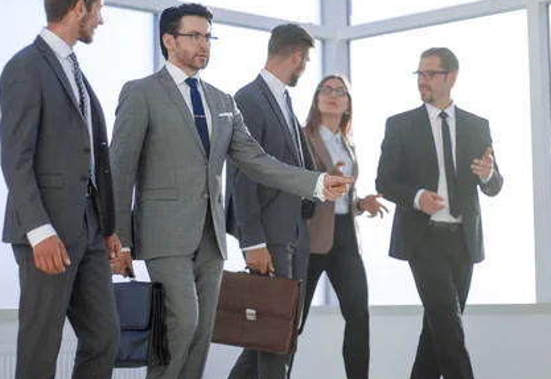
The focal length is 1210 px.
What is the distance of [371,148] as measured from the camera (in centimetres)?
723

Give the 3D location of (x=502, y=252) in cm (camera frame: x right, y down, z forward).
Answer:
(121, 34, 645)

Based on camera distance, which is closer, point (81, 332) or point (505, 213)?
point (81, 332)

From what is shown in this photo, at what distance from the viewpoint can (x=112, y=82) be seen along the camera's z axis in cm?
625

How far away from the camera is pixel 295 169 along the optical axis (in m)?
3.86

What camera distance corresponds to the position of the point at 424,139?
5171 mm

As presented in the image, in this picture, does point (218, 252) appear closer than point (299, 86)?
Yes

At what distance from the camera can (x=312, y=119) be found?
16.5 feet

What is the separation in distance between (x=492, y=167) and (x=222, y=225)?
159cm

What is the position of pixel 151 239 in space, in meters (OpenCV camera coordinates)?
(-0.38, 0.16, 3.76)

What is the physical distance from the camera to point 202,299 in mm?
3825

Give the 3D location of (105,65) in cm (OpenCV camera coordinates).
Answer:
(-87, -63, 622)

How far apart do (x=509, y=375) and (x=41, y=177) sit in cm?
357

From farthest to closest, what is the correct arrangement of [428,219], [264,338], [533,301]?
1. [533,301]
2. [428,219]
3. [264,338]

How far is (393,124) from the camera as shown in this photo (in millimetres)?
5285

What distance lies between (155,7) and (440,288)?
240cm

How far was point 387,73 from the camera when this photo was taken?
7169mm

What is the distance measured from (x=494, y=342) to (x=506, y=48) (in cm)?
159

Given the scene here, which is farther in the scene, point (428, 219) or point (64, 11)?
point (428, 219)

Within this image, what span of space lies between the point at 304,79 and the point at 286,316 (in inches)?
130

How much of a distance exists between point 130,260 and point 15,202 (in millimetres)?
643

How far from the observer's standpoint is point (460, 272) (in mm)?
5086

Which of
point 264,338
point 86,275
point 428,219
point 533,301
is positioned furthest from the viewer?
point 533,301
